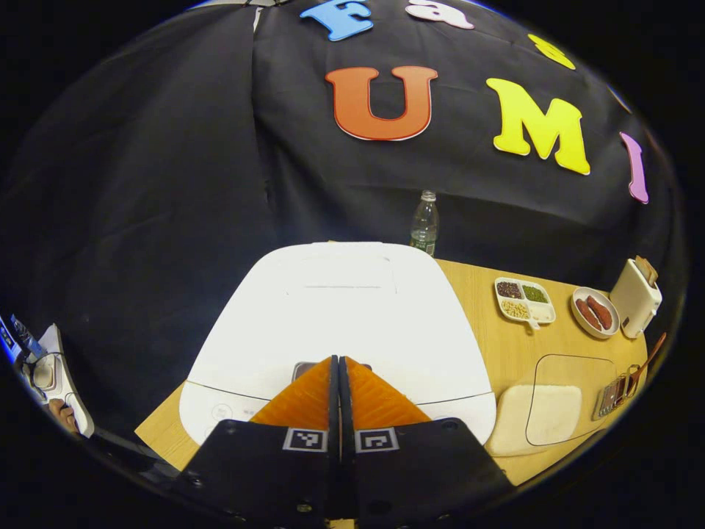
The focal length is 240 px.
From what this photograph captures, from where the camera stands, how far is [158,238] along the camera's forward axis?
46.3 centimetres

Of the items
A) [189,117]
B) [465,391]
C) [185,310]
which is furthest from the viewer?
[185,310]

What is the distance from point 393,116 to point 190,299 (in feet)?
2.713

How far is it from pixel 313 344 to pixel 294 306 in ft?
0.167

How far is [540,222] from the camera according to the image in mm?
478

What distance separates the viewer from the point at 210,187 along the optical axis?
0.535m

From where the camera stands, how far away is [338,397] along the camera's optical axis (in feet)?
0.336

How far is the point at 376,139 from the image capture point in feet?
1.707

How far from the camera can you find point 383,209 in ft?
2.003

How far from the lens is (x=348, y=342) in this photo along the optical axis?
17.7cm

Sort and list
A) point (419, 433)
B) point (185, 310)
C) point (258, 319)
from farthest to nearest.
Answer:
point (185, 310), point (258, 319), point (419, 433)

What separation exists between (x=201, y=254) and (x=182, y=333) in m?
0.310

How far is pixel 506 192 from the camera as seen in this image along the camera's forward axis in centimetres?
48.1

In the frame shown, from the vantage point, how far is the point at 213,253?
2.012 ft

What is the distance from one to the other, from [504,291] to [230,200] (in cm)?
75.5

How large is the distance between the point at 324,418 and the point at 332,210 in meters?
0.629

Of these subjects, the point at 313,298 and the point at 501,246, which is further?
the point at 501,246

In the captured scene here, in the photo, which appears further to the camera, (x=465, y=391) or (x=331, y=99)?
(x=331, y=99)

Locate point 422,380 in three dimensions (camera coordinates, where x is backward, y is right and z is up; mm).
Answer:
(-142, 50, -93)

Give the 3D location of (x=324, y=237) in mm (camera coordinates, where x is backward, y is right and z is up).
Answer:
(-708, -84, 93)

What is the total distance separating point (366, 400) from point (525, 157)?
0.663 metres

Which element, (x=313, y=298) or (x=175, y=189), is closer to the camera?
(x=313, y=298)

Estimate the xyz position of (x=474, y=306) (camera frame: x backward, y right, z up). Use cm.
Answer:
(-40.3, 23.5, -9.0)
